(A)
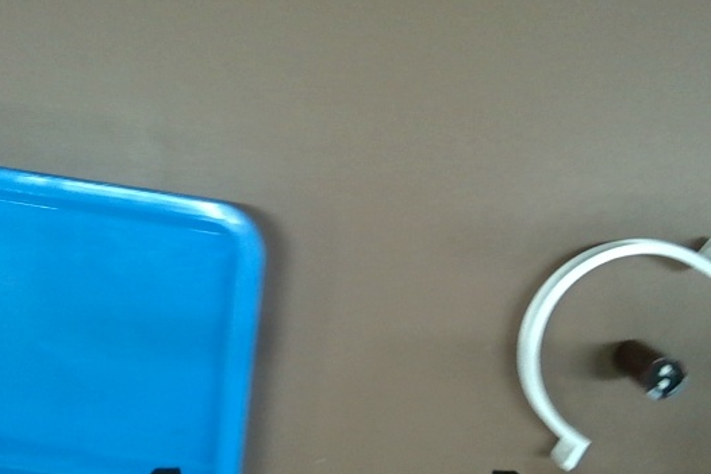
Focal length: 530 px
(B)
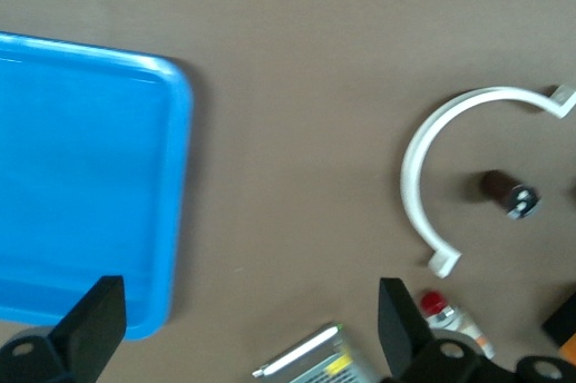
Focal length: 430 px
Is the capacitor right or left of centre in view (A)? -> right
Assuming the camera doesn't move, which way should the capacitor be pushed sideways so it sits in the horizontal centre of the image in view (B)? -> left
